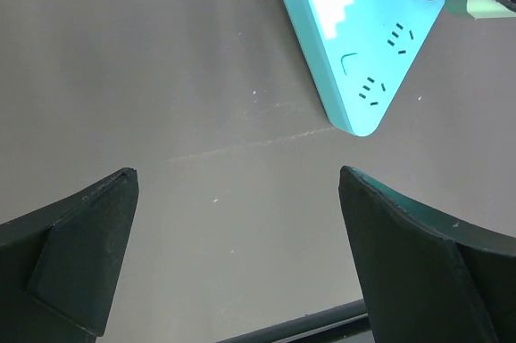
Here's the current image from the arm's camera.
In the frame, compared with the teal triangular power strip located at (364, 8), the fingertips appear lower.
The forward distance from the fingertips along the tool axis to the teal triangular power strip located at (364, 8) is 125 millimetres.
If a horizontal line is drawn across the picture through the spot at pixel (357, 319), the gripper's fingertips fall above it.
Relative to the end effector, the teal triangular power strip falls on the right.
